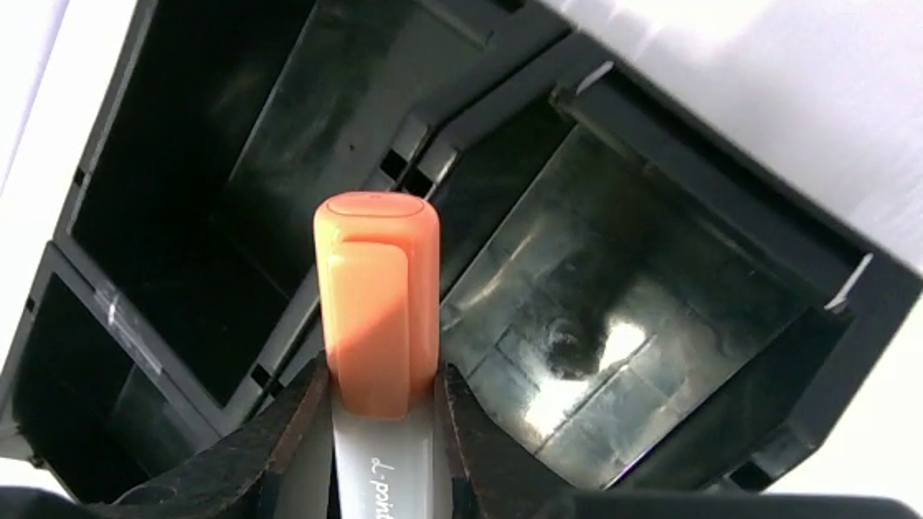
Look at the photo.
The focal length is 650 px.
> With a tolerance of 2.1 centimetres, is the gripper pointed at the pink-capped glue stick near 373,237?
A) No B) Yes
A) No
